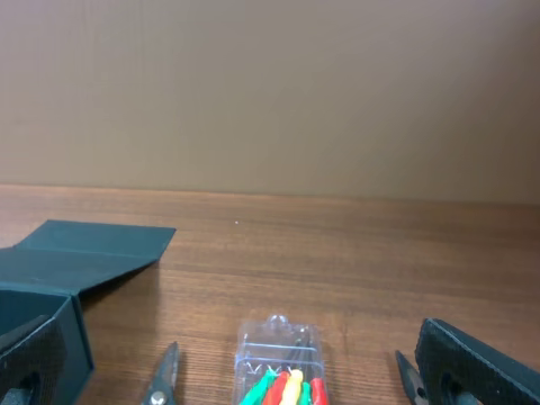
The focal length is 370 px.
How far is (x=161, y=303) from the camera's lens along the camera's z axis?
38.0cm

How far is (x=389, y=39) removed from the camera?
21.16 inches

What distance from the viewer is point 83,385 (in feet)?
0.931

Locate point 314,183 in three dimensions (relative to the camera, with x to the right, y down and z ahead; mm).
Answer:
(76, -32, 640)

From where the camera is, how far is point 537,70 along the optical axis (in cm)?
55.4

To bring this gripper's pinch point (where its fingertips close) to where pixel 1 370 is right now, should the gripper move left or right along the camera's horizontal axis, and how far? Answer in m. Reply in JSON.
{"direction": "left", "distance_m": 0.045}

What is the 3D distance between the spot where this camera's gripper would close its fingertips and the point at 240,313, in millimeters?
293

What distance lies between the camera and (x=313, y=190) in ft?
2.117

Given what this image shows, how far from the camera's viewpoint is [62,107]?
0.588m

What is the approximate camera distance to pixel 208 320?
362 mm

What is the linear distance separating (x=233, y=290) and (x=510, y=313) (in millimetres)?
291

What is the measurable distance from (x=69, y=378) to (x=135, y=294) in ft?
0.436

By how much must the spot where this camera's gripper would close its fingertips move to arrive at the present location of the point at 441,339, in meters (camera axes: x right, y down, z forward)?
(0.048, -0.003, -0.006)

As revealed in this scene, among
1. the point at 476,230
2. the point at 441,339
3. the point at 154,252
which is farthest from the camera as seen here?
the point at 476,230

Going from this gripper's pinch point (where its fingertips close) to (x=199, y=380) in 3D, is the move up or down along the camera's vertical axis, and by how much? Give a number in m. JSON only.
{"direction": "down", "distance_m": 0.114}

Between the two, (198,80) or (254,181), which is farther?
(254,181)

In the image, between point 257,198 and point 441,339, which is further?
point 257,198

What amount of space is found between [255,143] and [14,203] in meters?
0.420

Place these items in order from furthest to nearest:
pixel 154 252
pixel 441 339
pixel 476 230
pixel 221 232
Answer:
pixel 476 230
pixel 221 232
pixel 154 252
pixel 441 339

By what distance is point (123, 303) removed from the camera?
377 millimetres

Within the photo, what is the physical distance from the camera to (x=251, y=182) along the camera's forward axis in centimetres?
64.1

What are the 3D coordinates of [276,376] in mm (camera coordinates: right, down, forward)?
(5, 138, 291)

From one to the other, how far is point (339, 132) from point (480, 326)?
34.0cm

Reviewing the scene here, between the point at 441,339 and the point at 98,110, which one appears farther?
the point at 98,110

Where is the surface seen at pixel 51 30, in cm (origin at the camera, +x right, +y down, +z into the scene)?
(-33.9, -26.6, 53.6)

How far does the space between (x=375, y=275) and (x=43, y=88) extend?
0.586m

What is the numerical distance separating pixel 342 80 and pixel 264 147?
0.160 m
